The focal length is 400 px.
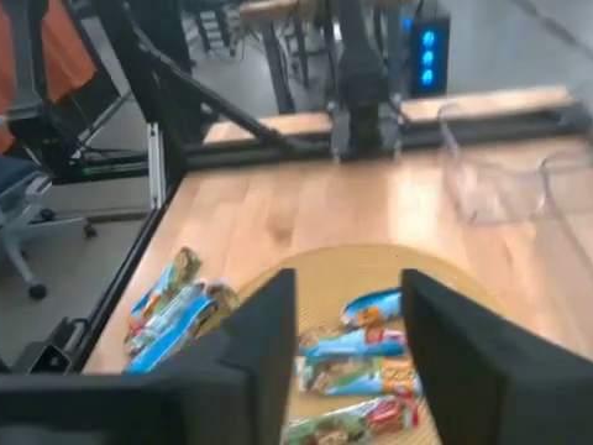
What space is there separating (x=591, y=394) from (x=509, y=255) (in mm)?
498

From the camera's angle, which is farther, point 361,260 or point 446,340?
point 361,260

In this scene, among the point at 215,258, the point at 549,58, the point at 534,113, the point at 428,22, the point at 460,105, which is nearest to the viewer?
the point at 215,258

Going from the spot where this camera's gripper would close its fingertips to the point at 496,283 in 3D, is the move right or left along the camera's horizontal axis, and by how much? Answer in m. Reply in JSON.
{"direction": "right", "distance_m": 0.217}

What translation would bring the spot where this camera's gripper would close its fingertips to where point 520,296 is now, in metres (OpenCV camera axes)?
(0.236, 0.065, 0.326)

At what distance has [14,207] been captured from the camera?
1835 mm

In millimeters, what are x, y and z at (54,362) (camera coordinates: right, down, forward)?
(-269, 156, 458)

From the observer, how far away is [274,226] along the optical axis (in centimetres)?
61.0

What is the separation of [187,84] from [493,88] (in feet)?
8.13

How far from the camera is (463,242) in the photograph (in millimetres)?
511

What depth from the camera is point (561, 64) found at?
102.98 inches

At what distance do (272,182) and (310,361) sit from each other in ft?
1.21

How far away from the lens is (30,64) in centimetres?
68.3

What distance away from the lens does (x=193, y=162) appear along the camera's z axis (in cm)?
77.9

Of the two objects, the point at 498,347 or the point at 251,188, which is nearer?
the point at 498,347

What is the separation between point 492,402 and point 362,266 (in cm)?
45.7

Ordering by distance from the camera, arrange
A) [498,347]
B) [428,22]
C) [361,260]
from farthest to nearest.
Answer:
[428,22], [361,260], [498,347]

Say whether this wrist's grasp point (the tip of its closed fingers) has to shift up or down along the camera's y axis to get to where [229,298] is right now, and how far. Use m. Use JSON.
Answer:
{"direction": "down", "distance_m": 0.072}

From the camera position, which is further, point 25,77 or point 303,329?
point 25,77

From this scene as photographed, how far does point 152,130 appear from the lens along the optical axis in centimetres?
72.1

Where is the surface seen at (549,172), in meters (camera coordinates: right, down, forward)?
(0.377, -0.075, 0.573)

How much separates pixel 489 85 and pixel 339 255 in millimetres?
2573

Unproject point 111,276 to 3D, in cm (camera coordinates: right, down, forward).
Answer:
(-26.6, 7.8, 59.2)

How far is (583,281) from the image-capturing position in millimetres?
432

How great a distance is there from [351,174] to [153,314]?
37.5 cm

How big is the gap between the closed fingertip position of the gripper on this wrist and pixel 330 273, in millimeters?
408

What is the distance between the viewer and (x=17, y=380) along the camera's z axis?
0.04 meters
